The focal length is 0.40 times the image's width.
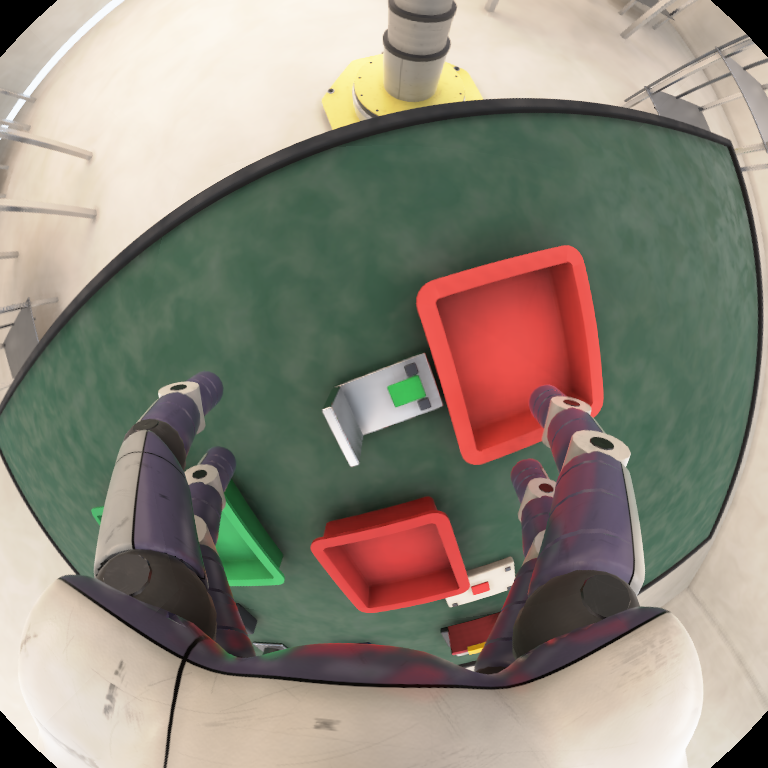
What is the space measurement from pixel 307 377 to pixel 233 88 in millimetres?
1382

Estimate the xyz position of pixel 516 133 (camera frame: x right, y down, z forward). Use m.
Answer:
(0.119, -0.224, 0.188)

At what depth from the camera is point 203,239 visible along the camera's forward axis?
216 mm

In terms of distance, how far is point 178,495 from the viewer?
0.235 feet

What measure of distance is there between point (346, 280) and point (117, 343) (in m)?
0.266

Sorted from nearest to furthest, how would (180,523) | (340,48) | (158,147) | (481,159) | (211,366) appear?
(180,523) < (481,159) < (211,366) < (340,48) < (158,147)

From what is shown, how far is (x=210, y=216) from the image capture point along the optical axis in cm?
21.0

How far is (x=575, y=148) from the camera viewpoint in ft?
0.616

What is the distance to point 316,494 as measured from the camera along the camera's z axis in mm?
292

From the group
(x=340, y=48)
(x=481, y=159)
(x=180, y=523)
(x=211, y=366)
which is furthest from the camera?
(x=340, y=48)

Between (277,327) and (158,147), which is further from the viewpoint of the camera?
(158,147)

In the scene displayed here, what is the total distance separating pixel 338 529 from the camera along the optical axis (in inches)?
11.19

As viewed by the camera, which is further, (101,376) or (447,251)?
(101,376)

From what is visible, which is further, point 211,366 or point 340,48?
point 340,48

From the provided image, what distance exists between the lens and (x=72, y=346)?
0.240m

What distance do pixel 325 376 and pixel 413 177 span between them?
0.183 metres

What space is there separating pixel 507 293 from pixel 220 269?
0.247 meters

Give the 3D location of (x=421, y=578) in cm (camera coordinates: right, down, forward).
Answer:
(4.7, 24.3, 32.4)

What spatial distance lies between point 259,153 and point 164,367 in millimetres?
1017

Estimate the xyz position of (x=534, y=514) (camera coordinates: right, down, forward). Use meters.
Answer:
(0.087, 0.075, 0.150)

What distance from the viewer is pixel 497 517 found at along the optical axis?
1.001ft

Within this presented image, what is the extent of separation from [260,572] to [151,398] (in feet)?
0.782

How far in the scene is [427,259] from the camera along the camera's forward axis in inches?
8.92
